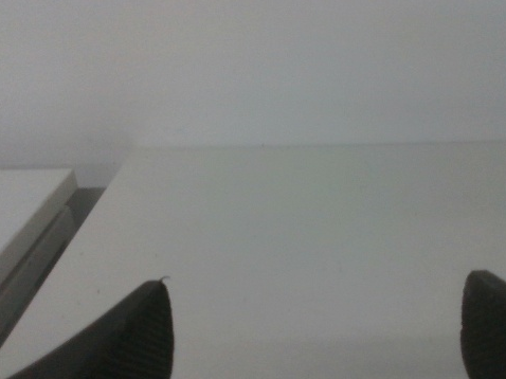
Query: What's the remaining forward stroke to the ledge at 10,226?
Result: Approx. 323 millimetres
Query: Should you shift left or right to be lined up with the ledge at 10,226?
Result: Left
